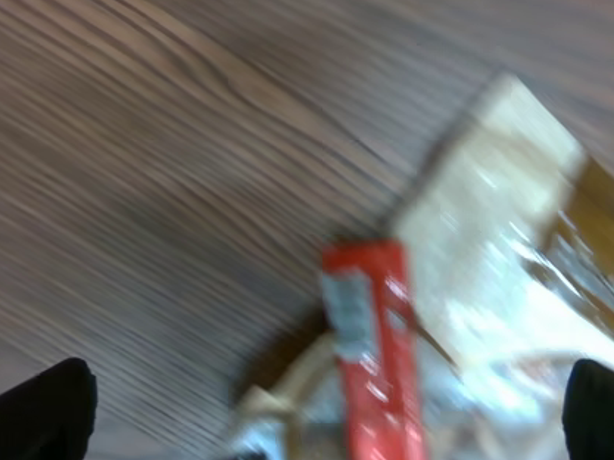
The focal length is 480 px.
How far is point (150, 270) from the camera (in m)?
0.20
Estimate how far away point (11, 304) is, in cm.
20.2
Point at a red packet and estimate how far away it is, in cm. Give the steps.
Position in the image: (367, 297)
Edge pixels: (341, 369), (415, 358)
Span in the image = √((415 - 341)² + (369 - 358)²) = 75 px
True span ≈ 2.9 cm
Depth = focal length · true span / span in the image = 480 · 2.9 / 75 = 18.6 cm
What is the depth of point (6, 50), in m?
0.19
